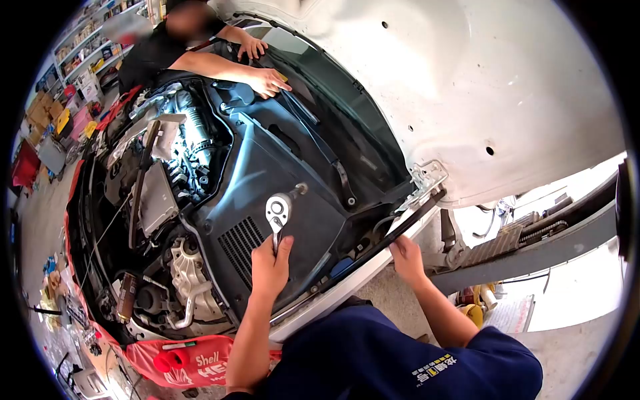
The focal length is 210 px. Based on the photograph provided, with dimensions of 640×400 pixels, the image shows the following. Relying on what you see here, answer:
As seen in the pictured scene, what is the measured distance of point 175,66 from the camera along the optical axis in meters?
0.533

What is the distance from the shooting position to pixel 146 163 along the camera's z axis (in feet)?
1.557

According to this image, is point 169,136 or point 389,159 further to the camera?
point 389,159

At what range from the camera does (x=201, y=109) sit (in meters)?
0.715

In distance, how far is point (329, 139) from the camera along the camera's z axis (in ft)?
3.801

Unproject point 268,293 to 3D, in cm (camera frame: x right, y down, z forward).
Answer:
(-8.7, 14.1, 32.1)

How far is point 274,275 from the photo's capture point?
0.323m

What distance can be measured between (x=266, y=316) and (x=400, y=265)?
290 mm

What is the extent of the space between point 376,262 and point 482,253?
45.68 inches

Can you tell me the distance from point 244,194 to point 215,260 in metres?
0.202

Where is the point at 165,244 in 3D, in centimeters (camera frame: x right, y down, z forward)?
(-48.4, 10.7, 50.5)

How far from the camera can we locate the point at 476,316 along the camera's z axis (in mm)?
1400

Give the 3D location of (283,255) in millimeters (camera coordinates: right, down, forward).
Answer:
(-61, 76, 338)

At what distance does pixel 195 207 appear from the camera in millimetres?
521

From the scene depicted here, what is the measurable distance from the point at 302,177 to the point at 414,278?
39.8cm

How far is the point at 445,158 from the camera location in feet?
0.950

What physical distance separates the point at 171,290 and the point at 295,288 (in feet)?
1.561

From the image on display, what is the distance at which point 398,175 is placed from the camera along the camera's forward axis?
693 millimetres

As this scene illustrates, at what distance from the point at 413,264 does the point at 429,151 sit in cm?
23.4
